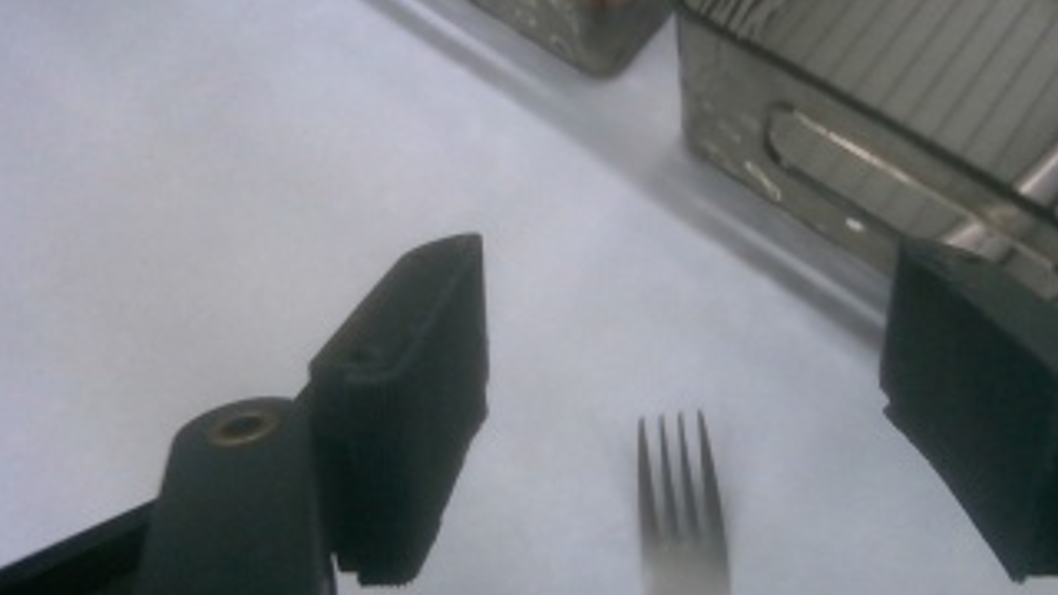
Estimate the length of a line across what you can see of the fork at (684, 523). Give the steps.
Real span ≈ 2.3 cm
Endpoints: (643, 527), (722, 520)
Span in the image = √((722 − 643)² + (527 − 520)²) = 79 px
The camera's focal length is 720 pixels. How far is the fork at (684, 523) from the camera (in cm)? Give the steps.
Depth = focal length × real span / span in the image = 720 × 2.3 / 79 = 21.0 cm
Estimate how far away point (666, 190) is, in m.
0.242
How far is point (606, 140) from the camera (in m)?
0.251
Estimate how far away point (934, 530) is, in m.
0.199
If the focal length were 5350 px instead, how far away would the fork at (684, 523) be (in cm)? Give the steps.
Depth = focal length × real span / span in the image = 5350 × 2.3 / 79 = 155.8 cm
